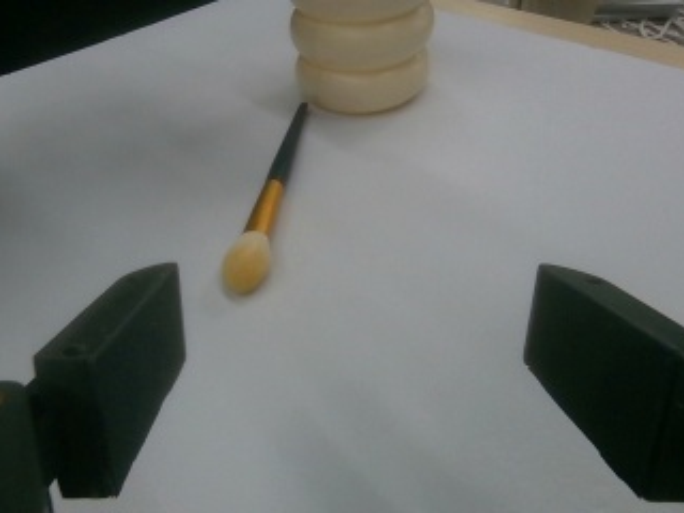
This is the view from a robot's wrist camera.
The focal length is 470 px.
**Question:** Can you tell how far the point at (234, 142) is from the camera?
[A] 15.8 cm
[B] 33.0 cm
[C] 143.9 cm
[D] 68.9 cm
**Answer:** B

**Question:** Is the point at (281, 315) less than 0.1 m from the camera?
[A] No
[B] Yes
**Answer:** A

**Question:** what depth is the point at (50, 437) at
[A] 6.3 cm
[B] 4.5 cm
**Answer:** A

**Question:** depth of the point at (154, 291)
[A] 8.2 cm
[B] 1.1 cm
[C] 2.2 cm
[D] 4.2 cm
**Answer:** A

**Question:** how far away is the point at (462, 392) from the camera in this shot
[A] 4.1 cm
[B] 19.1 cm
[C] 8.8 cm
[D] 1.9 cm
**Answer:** B

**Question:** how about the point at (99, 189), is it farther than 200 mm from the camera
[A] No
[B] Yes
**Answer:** B

